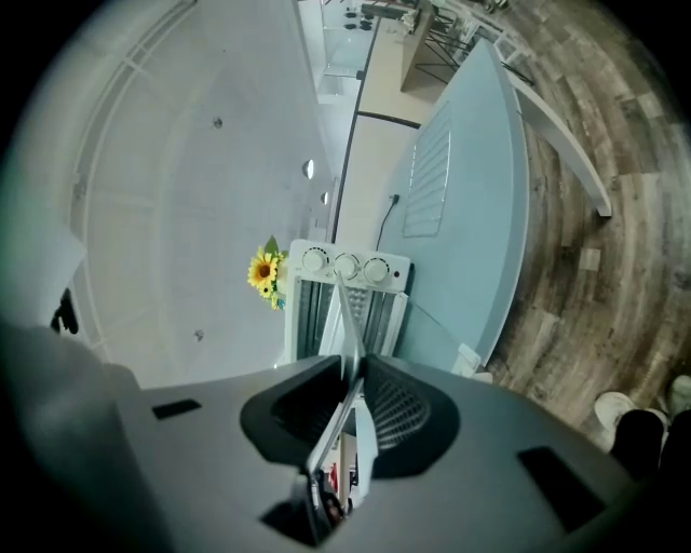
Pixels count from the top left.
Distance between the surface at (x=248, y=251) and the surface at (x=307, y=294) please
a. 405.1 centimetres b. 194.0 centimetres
a
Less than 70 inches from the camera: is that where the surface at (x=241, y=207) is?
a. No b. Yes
a
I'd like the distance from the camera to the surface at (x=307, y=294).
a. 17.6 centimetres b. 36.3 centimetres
b
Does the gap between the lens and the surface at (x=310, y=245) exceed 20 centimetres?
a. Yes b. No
a
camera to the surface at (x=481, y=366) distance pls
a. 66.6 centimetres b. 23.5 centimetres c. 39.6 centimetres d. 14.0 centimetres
d
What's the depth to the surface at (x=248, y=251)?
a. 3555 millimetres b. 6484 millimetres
a
